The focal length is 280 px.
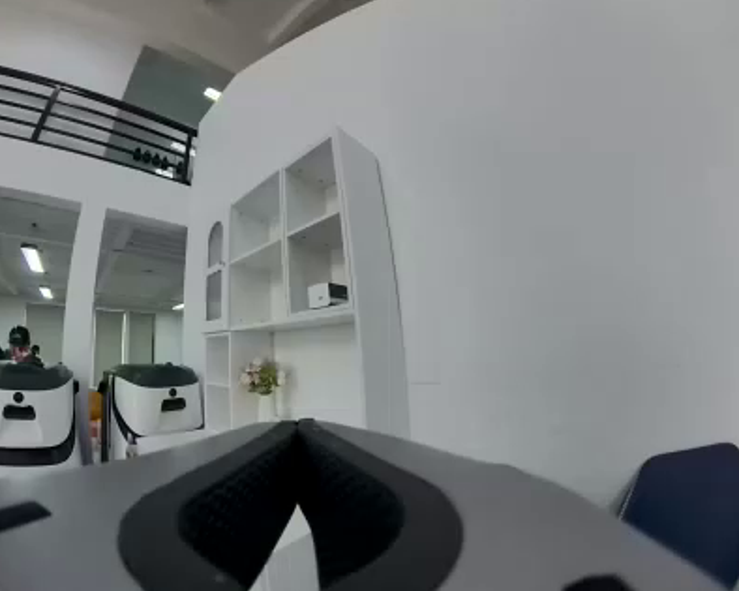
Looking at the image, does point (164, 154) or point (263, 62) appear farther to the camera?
point (164, 154)

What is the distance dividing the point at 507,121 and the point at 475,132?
110 millimetres

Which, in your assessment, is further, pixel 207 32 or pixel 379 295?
pixel 207 32

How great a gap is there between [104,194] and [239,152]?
1230 mm

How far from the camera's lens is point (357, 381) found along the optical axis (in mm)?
1050

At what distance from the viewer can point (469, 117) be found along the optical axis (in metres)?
0.90

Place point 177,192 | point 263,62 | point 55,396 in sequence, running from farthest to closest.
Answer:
point 177,192 > point 263,62 > point 55,396

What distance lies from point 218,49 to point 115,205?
9.197 feet

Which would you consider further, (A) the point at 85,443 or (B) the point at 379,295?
(A) the point at 85,443

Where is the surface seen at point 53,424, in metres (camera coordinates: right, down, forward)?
(-1.451, 0.665, 0.761)

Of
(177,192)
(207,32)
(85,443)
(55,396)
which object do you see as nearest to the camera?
(55,396)

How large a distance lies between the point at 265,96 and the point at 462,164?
1627 mm

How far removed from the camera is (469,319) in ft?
2.83

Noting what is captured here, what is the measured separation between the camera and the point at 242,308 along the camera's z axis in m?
1.22

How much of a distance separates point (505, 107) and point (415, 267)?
614 millimetres

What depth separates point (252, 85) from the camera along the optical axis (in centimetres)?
185.0

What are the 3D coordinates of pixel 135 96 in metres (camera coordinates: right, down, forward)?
(-2.784, -2.569, 2.312)

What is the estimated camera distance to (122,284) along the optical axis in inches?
153.80

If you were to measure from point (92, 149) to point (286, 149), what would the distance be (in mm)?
2123

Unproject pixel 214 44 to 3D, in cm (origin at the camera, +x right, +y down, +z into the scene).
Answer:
(-186.8, -343.4, 264.1)

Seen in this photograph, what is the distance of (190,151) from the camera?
97.85 inches

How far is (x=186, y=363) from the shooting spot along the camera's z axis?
1.94m

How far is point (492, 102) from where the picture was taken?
0.85 m
